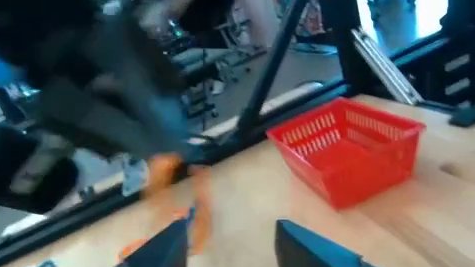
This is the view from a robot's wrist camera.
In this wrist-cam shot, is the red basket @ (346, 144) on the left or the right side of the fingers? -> To reach the red basket @ (346, 144), the hand has to go right.
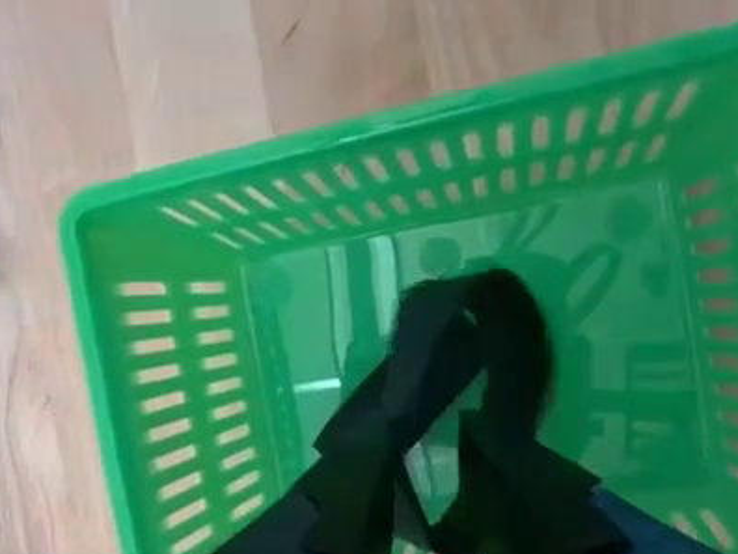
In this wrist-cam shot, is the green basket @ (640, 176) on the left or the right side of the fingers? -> To reach the green basket @ (640, 176), the hand has to go right.
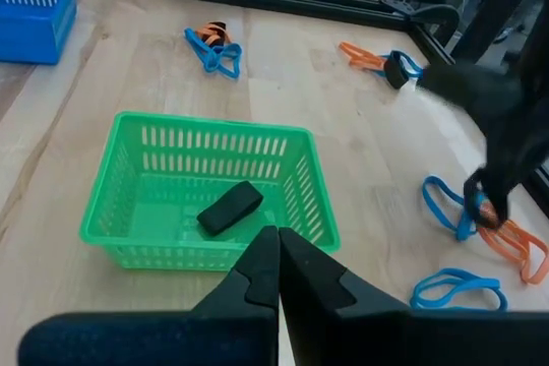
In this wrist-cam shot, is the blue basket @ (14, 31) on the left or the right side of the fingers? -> To reach the blue basket @ (14, 31), the hand has to go left.
